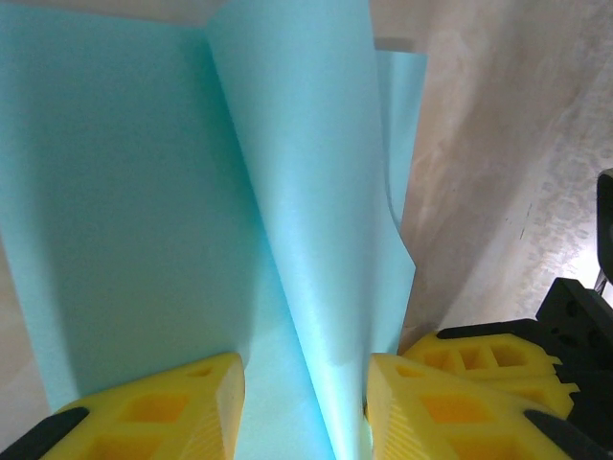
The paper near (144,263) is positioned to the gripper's left.
